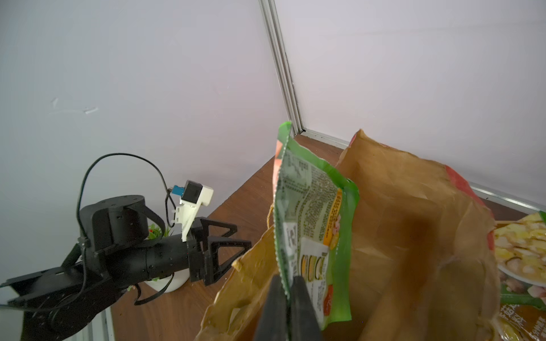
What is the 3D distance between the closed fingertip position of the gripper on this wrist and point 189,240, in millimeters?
242

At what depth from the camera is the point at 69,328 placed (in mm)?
232

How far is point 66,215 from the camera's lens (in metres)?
0.43

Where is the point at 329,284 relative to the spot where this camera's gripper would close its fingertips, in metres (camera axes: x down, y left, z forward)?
(0.011, -0.030, 0.016)

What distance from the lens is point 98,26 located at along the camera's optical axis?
355mm

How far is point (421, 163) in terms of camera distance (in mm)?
186

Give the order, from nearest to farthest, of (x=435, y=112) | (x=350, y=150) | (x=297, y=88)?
(x=350, y=150), (x=435, y=112), (x=297, y=88)

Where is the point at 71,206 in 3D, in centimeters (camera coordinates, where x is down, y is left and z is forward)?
(7.4, 46.3, 42.9)

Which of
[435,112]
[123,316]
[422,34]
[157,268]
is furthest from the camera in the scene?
[123,316]

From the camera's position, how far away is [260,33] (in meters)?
0.54

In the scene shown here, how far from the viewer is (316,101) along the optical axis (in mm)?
606

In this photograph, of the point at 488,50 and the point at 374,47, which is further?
the point at 374,47

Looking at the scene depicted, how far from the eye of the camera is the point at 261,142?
0.68 meters

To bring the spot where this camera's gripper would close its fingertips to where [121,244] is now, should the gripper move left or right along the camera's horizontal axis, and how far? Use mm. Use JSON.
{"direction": "left", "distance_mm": 211}

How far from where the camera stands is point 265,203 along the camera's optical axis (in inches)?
22.19

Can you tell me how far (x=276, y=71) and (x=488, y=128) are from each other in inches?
20.55

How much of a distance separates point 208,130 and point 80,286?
0.40 m

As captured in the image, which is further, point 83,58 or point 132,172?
point 132,172

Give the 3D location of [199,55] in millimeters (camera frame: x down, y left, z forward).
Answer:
(-265, 192, 471)

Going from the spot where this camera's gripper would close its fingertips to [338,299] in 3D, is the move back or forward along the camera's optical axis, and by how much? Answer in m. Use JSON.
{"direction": "forward", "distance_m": 0.026}

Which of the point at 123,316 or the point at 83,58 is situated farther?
the point at 123,316

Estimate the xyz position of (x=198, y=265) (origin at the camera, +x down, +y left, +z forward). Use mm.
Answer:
(133, 119, 289)

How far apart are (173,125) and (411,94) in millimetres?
562

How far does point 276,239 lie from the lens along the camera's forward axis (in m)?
0.07

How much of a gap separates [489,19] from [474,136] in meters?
0.19

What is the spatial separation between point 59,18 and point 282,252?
1.733ft

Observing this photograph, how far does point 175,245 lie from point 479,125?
57.0 cm
